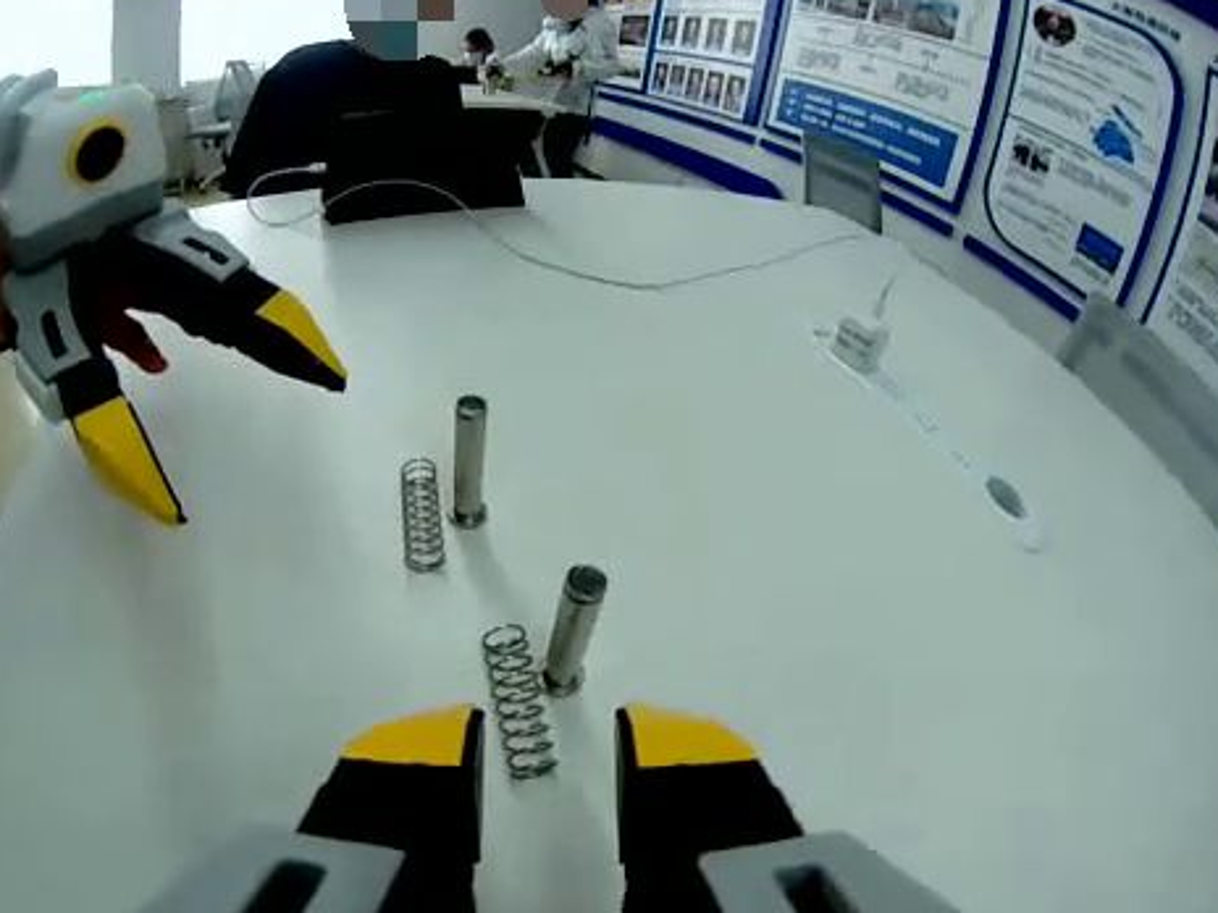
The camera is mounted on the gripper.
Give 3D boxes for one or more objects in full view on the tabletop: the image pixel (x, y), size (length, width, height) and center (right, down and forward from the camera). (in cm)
- metal pin: [584, 588]; [1.3, 1.0, 5.8]; [-1.1, 5.6, 15.8] cm
- metal pin: [471, 413]; [1.3, 0.7, 5.7]; [-5.3, 0.6, 20.5] cm

